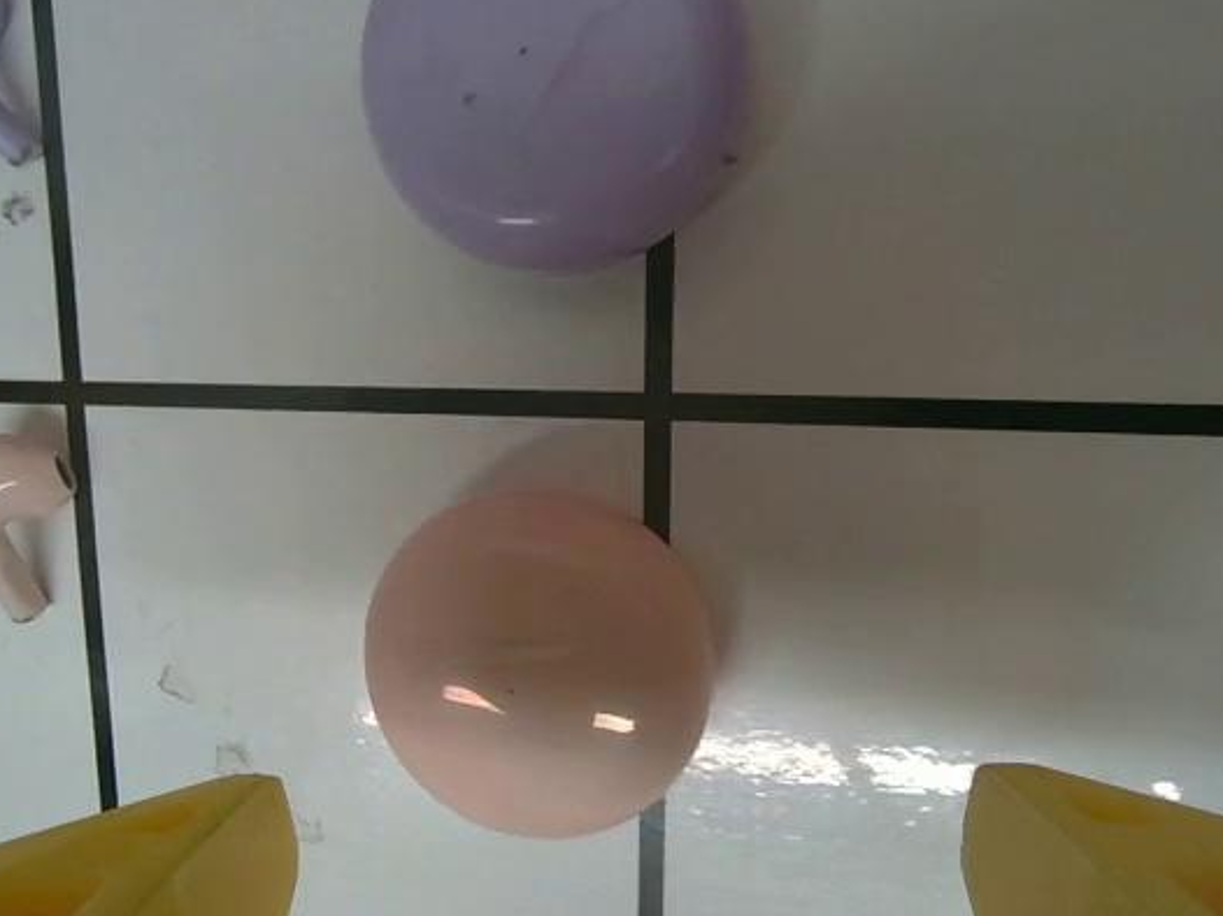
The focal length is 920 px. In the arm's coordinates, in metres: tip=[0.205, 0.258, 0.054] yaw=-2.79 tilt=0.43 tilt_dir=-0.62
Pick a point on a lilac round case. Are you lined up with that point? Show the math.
Lilac round case: at (556, 52)
Going straight down, the gripper lands at: (679, 714)
Gap right in the picture ≈ -0.012 m
Gap up in the picture ≈ 0.082 m
Picture right, in the arm's axes = (cos(yaw), sin(yaw)) = (cos(-2.79), sin(-2.79)) = (-0.939, -0.344)
Picture up, in the arm's axes = (-sin(yaw), cos(yaw)) = (0.344, -0.939)
Move = gap right × picture right + gap up × picture up = -0.012 × (-0.939, -0.344) + 0.082 × (0.344, -0.939) = (0.039, -0.073) m
Target = tip + move = (0.205, 0.258) + (0.039, -0.073) = (0.244, 0.185) m
Length of the move = √(0.039² + (-0.073)²) = 0.083 m
Lined up (within 0.02 m)? 0.083 ≥ 0.02, so no
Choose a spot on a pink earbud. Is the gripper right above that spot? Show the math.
Pink earbud: at (10, 480)
Going straight down, the gripper lands at: (679, 714)
Gap right in the picture ≈ -0.110 m
Gap up in the picture ≈ 0.030 m
Picture right, in the arm's axes = (cos(yaw), sin(yaw)) = (cos(-2.79), sin(-2.79)) = (-0.939, -0.344)
Picture up, in the arm's axes = (-sin(yaw), cos(yaw)) = (0.344, -0.939)
Move = gap right × picture right + gap up × picture up = -0.110 × (-0.939, -0.344) + 0.030 × (0.344, -0.939) = (0.114, 0.010) m
Target = tip + move = (0.205, 0.258) + (0.114, 0.010) = (0.319, 0.268) m
Length of the move = √(0.114² + 0.010²) = 0.114 m
Lined up (within 0.02 m)? 0.114 ≥ 0.02, so no
